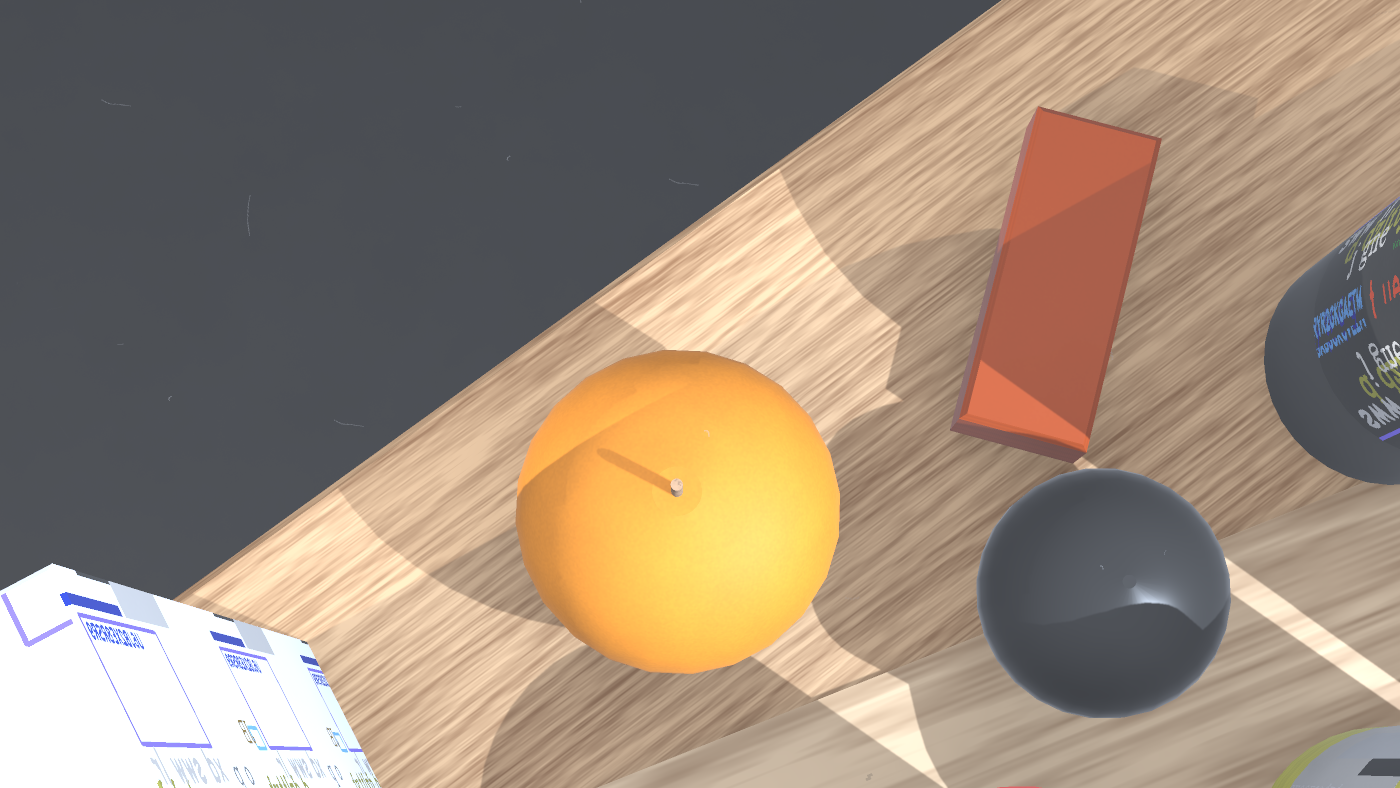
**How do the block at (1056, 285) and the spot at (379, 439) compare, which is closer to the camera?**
block at (1056, 285)

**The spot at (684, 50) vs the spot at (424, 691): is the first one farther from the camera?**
yep

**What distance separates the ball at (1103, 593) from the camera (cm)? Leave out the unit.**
42.2

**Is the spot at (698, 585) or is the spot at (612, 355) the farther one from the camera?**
spot at (612, 355)

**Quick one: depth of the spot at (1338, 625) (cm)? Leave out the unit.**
47.7

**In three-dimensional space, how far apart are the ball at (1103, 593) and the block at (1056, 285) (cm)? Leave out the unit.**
8.6

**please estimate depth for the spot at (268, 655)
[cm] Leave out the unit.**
41.5

